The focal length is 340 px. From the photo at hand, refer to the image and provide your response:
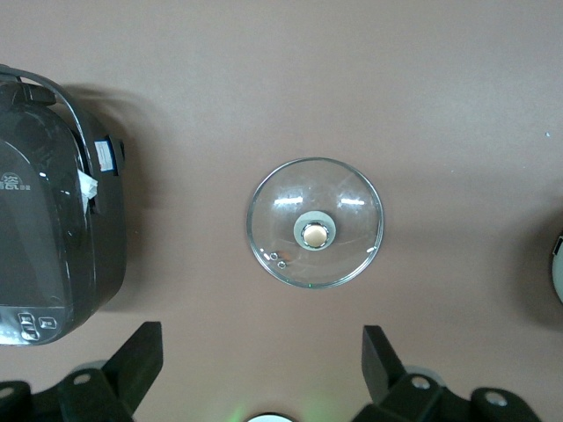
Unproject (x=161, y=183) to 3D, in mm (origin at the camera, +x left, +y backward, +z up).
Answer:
(218, -603, 56)

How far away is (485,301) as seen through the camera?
624 millimetres

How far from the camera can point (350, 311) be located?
0.640m

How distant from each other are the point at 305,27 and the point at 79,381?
1.857 feet

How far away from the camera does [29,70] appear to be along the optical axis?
0.568 meters

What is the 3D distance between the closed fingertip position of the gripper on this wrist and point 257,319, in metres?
0.510

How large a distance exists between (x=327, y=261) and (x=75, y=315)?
0.402 meters

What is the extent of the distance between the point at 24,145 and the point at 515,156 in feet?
2.357

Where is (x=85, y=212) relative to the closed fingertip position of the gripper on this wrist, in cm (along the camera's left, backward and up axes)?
(25.8, -29.3, 6.6)

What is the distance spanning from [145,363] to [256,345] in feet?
1.861

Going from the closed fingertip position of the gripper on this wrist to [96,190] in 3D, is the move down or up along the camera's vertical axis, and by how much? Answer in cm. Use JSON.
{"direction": "up", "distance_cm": 9.6}

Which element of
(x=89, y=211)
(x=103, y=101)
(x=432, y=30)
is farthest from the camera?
(x=103, y=101)

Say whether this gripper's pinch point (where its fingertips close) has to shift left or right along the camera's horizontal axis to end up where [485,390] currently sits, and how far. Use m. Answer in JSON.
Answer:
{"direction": "right", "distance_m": 0.071}

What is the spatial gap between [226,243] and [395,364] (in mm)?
525

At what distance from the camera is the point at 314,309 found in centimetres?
64.3

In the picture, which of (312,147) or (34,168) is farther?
(312,147)

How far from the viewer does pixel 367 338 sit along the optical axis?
0.463ft

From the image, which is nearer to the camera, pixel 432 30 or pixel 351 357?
pixel 432 30

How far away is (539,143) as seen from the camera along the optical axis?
1.836ft

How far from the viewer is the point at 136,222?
2.038 ft

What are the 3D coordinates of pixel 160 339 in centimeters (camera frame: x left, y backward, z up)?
(5.7, -15.5, -5.7)

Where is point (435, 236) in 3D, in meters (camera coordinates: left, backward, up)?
(-0.269, -0.602, -0.039)

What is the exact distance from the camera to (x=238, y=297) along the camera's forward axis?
2.117ft

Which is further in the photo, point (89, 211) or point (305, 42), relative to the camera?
point (305, 42)

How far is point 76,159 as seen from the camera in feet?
1.464

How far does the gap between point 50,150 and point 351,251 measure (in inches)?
18.86

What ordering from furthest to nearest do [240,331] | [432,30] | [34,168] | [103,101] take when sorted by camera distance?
[240,331] → [103,101] → [432,30] → [34,168]
